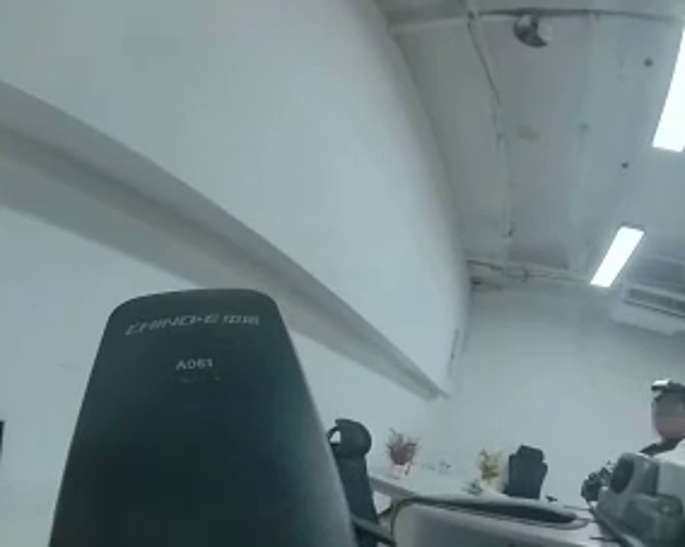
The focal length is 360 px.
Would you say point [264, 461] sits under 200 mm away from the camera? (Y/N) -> Y
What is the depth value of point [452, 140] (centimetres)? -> Its depth is about 288.6 cm.
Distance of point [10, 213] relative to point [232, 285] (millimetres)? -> About 679 mm.
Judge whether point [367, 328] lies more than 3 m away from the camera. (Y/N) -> N
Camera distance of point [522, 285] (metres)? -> About 4.758 m.
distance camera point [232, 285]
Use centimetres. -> I'd say 112.1 cm.
